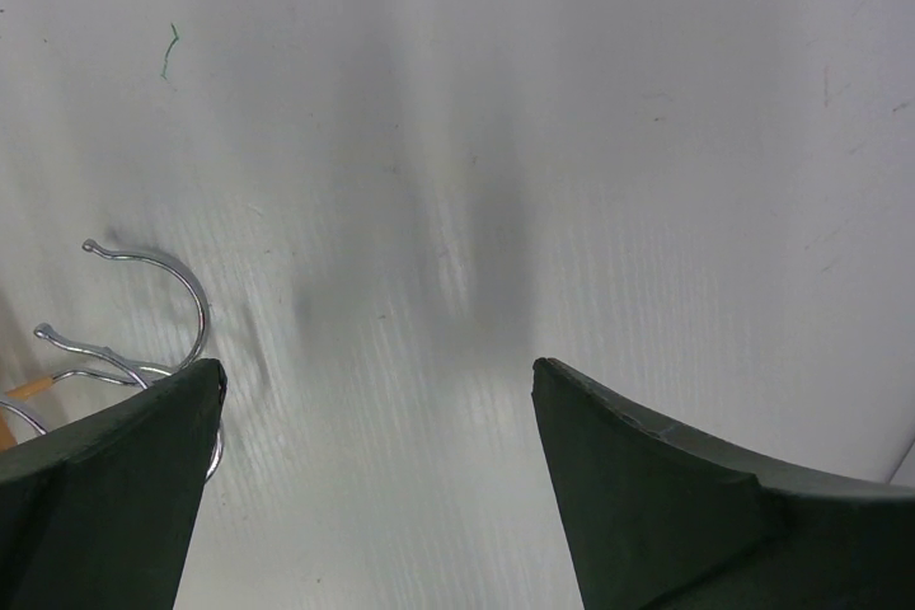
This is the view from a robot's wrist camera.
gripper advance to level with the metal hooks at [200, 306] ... 41 mm
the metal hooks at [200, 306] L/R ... Left
